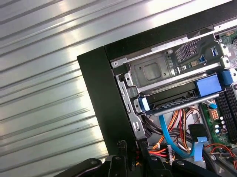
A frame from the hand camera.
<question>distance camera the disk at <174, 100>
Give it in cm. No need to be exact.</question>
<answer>19 cm</answer>
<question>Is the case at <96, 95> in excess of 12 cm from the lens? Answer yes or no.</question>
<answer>Yes</answer>
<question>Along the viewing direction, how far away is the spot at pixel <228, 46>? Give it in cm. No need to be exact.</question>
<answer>31 cm</answer>
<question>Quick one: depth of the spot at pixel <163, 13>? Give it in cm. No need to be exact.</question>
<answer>34 cm</answer>
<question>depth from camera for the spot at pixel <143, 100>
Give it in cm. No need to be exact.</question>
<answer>18 cm</answer>
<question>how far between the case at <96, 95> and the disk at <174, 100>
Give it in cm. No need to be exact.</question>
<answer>10 cm</answer>
